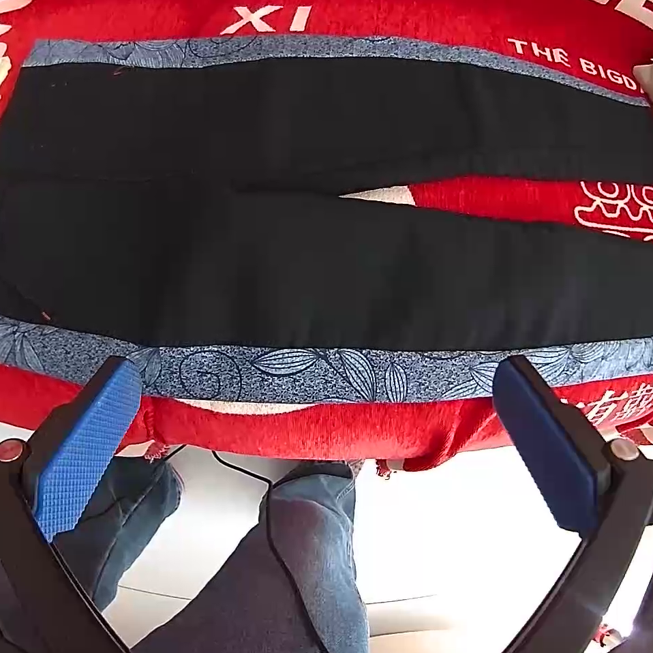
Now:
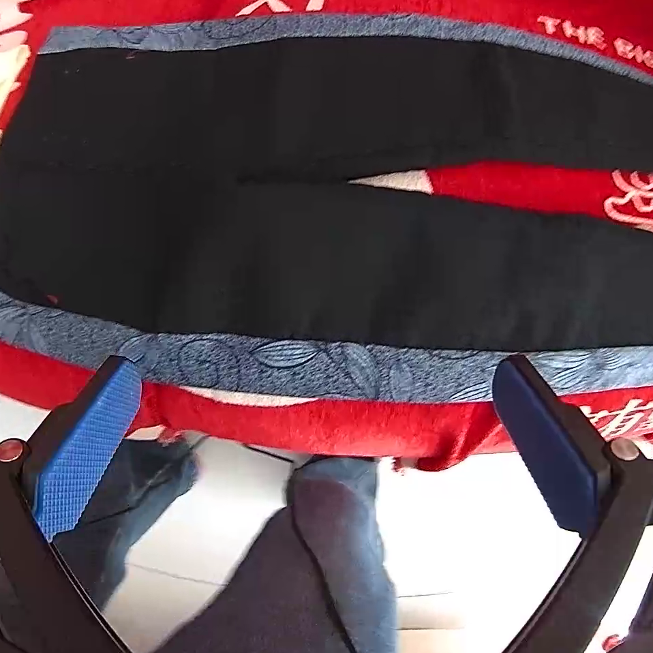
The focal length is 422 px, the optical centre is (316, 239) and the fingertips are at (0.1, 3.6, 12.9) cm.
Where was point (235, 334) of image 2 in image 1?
[235, 345]
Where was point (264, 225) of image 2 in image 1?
[261, 238]
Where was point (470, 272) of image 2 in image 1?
[456, 278]
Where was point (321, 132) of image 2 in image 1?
[309, 149]
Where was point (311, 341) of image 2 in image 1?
[310, 348]
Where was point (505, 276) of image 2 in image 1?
[488, 281]
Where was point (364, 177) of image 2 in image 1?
[353, 192]
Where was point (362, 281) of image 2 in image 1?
[357, 290]
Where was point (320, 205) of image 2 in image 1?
[312, 218]
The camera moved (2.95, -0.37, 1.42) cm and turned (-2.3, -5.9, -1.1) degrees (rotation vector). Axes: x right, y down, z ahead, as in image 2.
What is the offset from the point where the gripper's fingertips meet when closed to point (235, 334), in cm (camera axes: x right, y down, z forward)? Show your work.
In image 1: (235, 345)
Lens distortion: small
With the camera's turn undone = (235, 345) rotated by (2.3, 5.9, 1.1) degrees = (278, 325)
Parallax in x = 278 - 235 = 43 px
Pixels from centre = 278 - 316 = -38 px
Depth = (focal length × move right - pixels from centre × move ahead) / parallax = (422 × 2.95 - (-38) × 1.42) / 43 = (1244.9 - (-53.96)) / 43 = 1298.86 / 43 = 30.2 cm
Right of the camera ≈ -6.0 cm
Down from the camera ≈ 7.0 cm
From the fingertips = (right, down, depth) - fingertips = (-6.0, 7.0, 30.2) - (0.1, 3.6, 12.9) = (-6.1, 3.4, 17.3) cm
Between the fingers? no
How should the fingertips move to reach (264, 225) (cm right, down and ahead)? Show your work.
In image 1: (261, 238)
Lens distortion: small
With the camera's turn undone = (261, 238) rotated by (2.3, 5.9, 1.1) degrees = (305, 220)
Parallax in x = 305 - 264 = 41 px
Pixels from centre = 305 - 316 = -11 px
Depth = (focal length × move right - pixels from centre × move ahead) / parallax = (422 × 2.95 - (-11) × 1.42) / 41 = (1244.9 - (-15.62)) / 41 = 1260.52 / 41 = 30.7 cm
Right of the camera = (x - centre x) × depth / focal length = (264 - 316) × 30.7 / 422 = -3.8 cm
Down from the camera = (y - centre y) × depth / focal length = (225 - 239) × 30.7 / 422 = -1.0 cm
From the fingertips = (right, down, depth) - fingertips = (-3.8, -1.0, 30.7) - (0.1, 3.6, 12.9) = (-3.9, -4.6, 17.8) cm
Between the fingers? no
